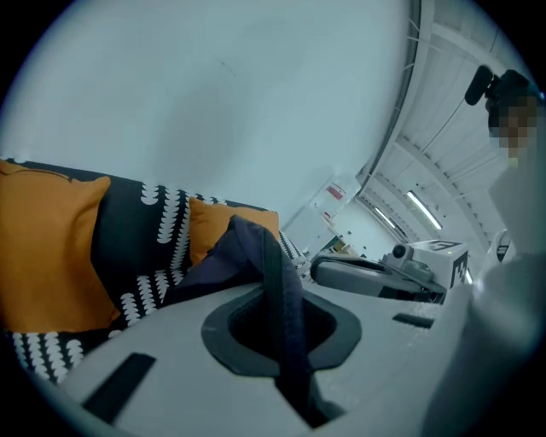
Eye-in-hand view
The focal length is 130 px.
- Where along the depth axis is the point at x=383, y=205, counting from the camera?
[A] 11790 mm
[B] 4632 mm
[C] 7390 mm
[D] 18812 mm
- [B] 4632 mm
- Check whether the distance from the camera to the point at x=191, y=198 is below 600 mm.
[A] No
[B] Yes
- [B] Yes
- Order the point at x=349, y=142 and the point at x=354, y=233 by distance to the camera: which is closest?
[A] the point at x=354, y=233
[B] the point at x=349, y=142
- [B] the point at x=349, y=142
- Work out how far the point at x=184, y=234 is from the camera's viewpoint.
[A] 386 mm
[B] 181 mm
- [A] 386 mm
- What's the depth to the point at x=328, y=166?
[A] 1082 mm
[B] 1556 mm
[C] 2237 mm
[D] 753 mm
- [A] 1082 mm
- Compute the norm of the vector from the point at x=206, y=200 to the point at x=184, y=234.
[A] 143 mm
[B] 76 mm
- [A] 143 mm
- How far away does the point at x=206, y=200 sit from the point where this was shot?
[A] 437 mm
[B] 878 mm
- [A] 437 mm
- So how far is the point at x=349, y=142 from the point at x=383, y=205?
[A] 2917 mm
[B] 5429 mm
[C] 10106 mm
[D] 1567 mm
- [B] 5429 mm
